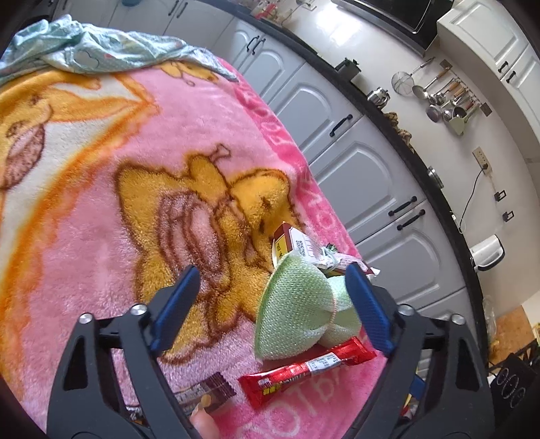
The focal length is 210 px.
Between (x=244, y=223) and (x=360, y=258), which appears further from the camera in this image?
(x=360, y=258)

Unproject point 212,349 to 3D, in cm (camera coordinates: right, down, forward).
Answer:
(-4.0, 9.3, 11.8)

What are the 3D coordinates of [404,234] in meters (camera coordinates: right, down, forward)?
(0.501, 0.074, 0.660)

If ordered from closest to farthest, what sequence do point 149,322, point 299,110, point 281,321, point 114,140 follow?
point 149,322 → point 281,321 → point 114,140 → point 299,110

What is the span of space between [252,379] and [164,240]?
0.12m

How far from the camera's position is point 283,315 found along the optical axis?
12.8 cm

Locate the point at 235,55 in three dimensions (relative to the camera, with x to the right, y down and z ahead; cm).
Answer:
(-22.4, -102.7, 104.0)

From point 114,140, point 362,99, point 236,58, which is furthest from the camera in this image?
point 236,58

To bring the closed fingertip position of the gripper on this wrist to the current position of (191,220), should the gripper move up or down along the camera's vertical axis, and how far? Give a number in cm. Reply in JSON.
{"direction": "up", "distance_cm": 3.0}

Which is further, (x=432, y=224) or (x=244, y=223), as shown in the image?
(x=432, y=224)

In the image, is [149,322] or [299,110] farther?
[299,110]

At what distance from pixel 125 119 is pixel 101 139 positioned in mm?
43

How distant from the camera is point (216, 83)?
1.104 feet

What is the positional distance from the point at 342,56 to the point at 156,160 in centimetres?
157.7

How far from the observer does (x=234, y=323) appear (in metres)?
0.14

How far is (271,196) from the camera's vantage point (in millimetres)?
229

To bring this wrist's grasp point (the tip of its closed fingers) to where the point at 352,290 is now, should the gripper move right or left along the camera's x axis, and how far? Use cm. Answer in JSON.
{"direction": "right", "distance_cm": 4.5}

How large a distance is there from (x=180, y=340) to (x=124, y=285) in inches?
2.02

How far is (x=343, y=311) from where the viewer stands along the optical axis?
15.5cm

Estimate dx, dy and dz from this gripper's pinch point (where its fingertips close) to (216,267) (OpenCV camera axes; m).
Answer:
(-0.042, 0.007, 0.026)

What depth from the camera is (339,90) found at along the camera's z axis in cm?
71.2

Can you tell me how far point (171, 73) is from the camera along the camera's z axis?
0.878 feet

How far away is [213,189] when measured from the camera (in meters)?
0.20

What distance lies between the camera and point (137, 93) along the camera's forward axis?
196 millimetres

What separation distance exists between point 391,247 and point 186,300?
80.1cm

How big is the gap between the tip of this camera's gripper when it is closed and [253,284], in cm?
4.8

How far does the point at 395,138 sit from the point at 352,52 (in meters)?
1.00
